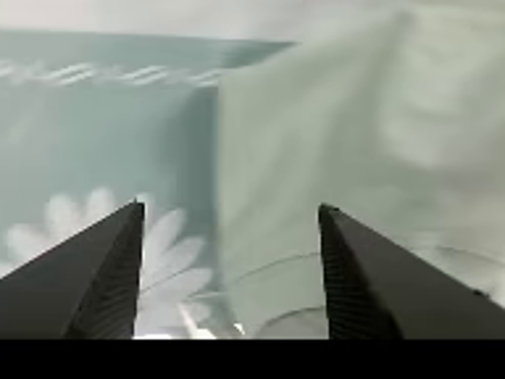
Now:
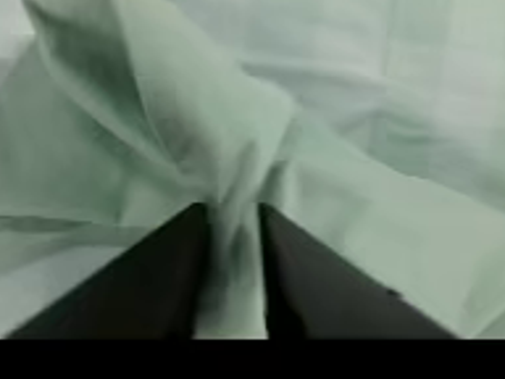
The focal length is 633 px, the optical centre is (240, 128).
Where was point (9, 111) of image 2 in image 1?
out of view
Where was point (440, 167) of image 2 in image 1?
out of view
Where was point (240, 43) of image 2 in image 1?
out of view
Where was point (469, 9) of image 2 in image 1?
out of view
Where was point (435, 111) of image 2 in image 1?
out of view
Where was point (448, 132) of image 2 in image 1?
out of view
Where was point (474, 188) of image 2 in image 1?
out of view
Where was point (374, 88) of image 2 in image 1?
out of view
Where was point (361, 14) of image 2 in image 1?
out of view
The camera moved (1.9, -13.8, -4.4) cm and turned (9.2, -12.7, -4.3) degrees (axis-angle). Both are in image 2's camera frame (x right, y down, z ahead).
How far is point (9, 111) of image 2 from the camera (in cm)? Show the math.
In image 1: out of view, so can't triangulate
Depth ≈ 28.2 cm
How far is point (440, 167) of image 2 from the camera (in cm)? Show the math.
In image 1: out of view, so can't triangulate
Depth ≈ 36.0 cm
